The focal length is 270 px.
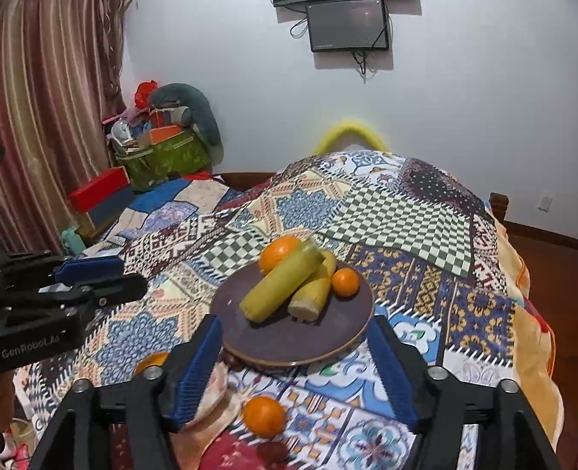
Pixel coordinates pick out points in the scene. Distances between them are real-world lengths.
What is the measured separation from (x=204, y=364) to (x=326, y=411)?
0.163 m

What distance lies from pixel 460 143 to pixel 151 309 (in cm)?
148.8

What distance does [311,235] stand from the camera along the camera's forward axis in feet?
1.493

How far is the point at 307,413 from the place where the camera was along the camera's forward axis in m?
0.195

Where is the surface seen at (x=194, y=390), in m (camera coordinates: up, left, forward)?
(-0.051, 0.032, 0.074)

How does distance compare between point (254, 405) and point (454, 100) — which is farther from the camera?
point (454, 100)

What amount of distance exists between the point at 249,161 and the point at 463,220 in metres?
1.484

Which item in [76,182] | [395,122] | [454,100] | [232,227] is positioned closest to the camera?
[232,227]

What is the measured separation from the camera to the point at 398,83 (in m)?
1.107

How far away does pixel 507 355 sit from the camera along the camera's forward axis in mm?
205

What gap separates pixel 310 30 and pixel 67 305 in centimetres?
144.0

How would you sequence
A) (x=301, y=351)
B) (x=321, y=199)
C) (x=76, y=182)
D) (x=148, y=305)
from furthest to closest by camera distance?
(x=76, y=182) > (x=321, y=199) > (x=148, y=305) > (x=301, y=351)

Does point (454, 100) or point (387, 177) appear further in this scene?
point (454, 100)

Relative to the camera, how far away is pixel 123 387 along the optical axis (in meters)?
0.064

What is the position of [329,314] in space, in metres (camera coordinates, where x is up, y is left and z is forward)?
(-0.090, -0.046, 0.294)

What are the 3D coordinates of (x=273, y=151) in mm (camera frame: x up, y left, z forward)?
(526, 101, 1621)

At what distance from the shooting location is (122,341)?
0.269m

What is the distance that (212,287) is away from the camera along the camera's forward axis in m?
0.358

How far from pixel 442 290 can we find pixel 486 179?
131.6 centimetres

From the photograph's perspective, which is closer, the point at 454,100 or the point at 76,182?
the point at 454,100

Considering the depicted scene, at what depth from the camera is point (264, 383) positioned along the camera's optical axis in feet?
0.760

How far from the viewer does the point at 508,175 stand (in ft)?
3.546

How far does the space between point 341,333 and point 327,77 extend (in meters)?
1.367
